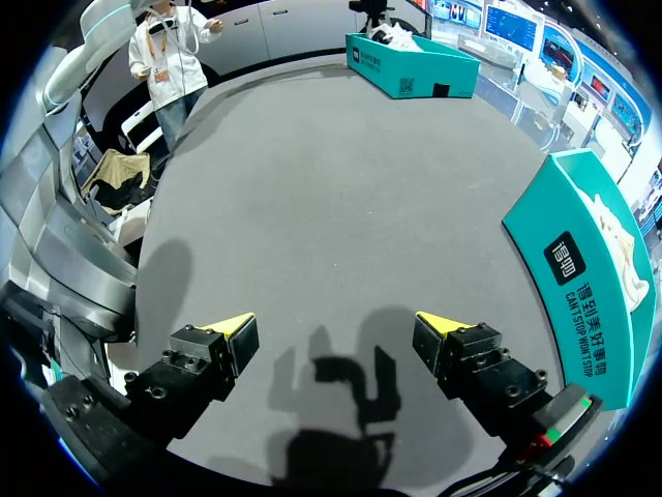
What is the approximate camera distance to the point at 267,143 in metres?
0.40

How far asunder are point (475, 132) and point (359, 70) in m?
0.43

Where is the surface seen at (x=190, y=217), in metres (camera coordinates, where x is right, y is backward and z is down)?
(-0.253, -0.322, -0.035)

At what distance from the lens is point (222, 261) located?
275mm

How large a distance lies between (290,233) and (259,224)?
0.05 meters

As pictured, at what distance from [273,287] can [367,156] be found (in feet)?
0.84

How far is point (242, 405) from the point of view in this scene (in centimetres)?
17.9

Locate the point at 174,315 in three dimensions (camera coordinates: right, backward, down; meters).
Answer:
(-0.230, -0.236, 0.110)

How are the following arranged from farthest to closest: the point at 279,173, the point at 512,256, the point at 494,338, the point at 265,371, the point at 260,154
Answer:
1. the point at 260,154
2. the point at 279,173
3. the point at 512,256
4. the point at 265,371
5. the point at 494,338

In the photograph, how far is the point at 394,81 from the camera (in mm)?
425

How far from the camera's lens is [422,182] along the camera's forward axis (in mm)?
316

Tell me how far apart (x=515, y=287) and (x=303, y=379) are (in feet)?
0.95

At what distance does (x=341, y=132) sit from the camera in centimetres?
39.9

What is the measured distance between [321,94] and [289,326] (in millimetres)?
562

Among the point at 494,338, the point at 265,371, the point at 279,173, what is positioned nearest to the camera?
the point at 494,338

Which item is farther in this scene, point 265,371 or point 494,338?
point 265,371

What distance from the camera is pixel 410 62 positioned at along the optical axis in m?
0.38

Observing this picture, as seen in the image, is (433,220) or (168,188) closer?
(433,220)

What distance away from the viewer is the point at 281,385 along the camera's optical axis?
0.19 metres

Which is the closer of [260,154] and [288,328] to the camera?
[288,328]

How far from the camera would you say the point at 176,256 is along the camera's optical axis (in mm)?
285

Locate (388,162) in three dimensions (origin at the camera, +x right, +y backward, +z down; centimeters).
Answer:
(8.7, -34.4, -12.7)

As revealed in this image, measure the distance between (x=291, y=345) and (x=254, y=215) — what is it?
190 mm
